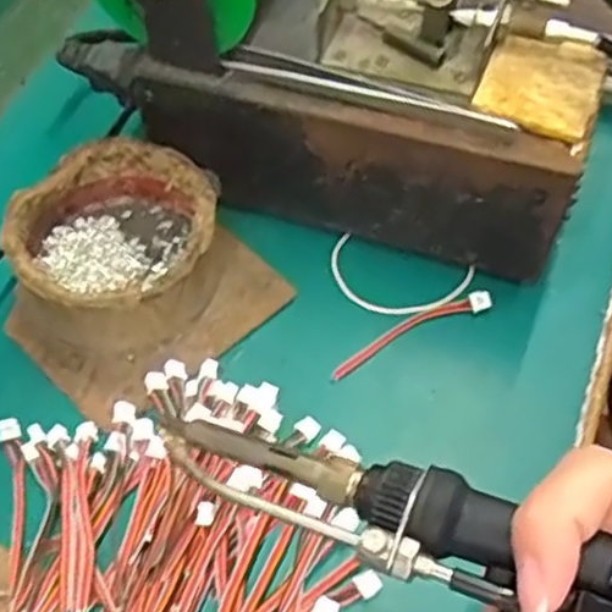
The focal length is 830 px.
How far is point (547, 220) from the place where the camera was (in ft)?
1.078

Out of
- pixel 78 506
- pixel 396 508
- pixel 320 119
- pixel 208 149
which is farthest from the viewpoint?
pixel 208 149

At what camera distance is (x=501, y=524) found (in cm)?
20.1

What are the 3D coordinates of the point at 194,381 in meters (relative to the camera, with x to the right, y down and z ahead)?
(-0.044, 0.030, 0.324)

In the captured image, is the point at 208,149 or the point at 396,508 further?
the point at 208,149

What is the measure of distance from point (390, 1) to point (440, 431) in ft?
0.562

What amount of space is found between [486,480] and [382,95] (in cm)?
15.2

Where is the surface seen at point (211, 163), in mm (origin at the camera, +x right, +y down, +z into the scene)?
(-41, -62, 364)

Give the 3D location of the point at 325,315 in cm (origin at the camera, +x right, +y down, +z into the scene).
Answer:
(0.8, 0.4, 35.1)

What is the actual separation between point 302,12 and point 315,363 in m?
0.148

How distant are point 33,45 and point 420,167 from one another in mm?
245

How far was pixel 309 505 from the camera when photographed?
29.8cm

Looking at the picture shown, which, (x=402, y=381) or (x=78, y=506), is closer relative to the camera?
(x=78, y=506)

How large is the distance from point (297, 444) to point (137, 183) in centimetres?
14.1

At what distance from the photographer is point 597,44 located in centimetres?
32.6

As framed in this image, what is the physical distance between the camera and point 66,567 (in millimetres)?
280

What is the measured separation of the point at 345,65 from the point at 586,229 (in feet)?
0.478

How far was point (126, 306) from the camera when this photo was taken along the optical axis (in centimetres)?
30.9

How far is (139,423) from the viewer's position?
1.003 ft

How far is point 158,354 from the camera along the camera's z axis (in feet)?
1.096

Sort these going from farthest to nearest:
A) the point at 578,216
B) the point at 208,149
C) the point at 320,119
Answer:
the point at 578,216
the point at 208,149
the point at 320,119

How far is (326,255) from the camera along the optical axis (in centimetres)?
36.6
